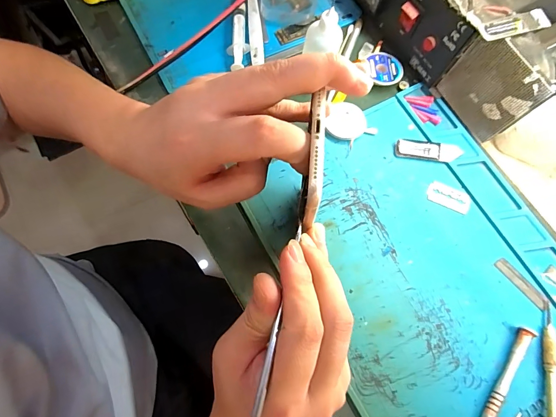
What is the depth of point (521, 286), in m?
0.300
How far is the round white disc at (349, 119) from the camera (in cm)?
33.9
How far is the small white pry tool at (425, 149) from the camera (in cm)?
33.3
